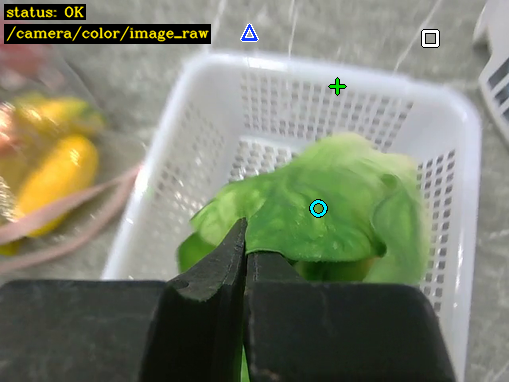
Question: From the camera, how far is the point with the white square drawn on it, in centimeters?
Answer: 39.8 centimetres

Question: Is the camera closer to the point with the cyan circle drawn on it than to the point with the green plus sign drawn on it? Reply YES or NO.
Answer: YES

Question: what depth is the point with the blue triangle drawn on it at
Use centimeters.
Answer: 42.4 centimetres

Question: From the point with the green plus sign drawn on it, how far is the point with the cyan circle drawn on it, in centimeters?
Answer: 18.8 centimetres

